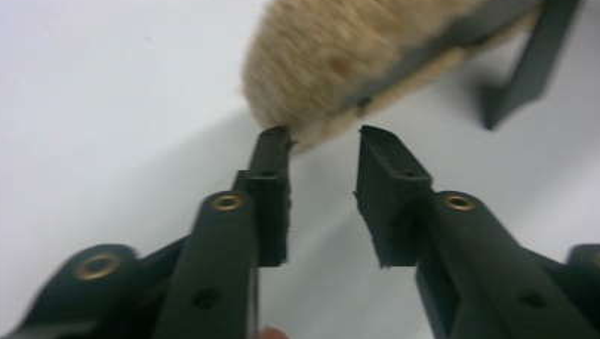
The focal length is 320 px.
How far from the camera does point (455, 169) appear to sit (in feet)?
0.553

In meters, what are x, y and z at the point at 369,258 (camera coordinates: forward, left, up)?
(0.144, -0.031, -0.040)

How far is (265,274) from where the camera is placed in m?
0.137

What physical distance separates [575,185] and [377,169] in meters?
0.152

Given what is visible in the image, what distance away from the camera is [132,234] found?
0.139m

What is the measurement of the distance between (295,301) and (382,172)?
76 mm

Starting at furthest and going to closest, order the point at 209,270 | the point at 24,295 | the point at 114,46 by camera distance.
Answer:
the point at 114,46, the point at 24,295, the point at 209,270

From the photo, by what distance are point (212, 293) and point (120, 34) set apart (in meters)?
0.191

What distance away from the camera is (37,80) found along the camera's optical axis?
0.555 ft

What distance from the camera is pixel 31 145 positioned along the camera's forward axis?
0.153m

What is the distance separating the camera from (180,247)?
0.233 ft

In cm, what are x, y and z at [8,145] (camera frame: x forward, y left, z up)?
(15.2, 13.7, 1.1)

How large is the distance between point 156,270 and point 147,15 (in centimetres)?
18.8

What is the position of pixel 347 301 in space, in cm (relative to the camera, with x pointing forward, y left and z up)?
(13.5, -2.0, -5.5)

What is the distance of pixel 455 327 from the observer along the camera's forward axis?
61 mm

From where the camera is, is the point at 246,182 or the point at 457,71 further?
the point at 457,71

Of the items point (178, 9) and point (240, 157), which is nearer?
point (240, 157)

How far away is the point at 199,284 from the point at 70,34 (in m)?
0.200

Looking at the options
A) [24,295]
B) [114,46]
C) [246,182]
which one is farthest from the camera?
[114,46]

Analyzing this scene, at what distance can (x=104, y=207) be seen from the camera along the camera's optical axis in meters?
0.143

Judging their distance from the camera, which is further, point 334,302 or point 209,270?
point 334,302

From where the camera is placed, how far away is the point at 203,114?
0.170m

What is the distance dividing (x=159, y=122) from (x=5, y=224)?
7.6 cm
